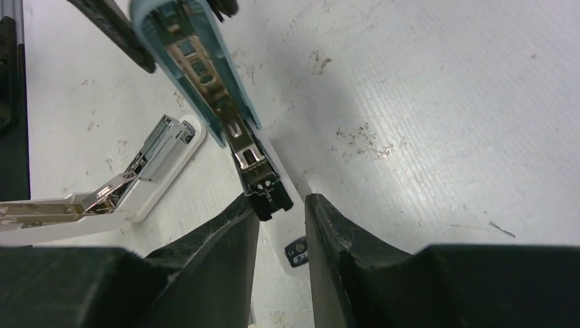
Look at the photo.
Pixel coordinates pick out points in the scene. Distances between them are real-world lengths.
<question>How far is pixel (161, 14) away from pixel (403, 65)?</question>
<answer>15.1 cm</answer>
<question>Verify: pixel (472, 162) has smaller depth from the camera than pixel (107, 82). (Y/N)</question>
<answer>Y</answer>
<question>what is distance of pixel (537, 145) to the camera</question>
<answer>15.5 cm</answer>
